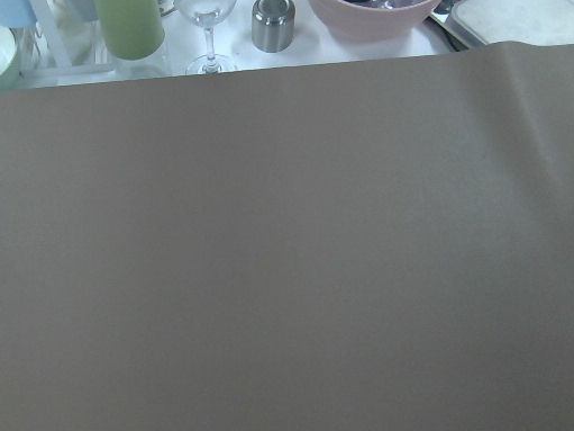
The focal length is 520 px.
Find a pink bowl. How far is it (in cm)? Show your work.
Position in the image: (362, 23)
Edges: (313, 10), (431, 10)
Apparent size = 431 - 313 = 118 px
Physical size ≈ 13.9 cm
Distance = focal length * physical size / apparent size = 520 * 13.9 / 118 = 61.3 cm
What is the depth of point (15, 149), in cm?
55.8
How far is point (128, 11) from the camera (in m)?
0.560
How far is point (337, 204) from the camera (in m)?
0.509
